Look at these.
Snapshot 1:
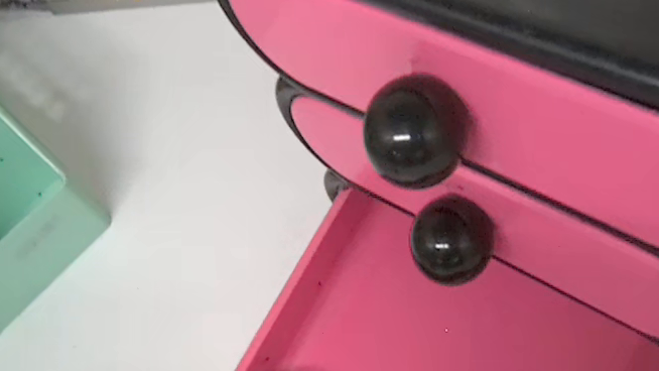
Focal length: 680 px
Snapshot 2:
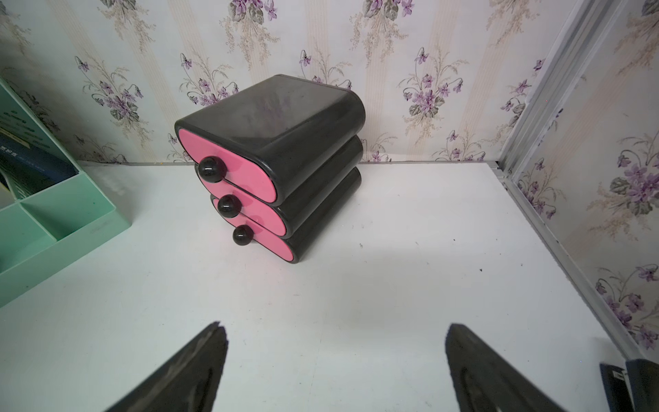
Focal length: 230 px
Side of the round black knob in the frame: left.
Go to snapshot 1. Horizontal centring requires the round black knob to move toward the left.
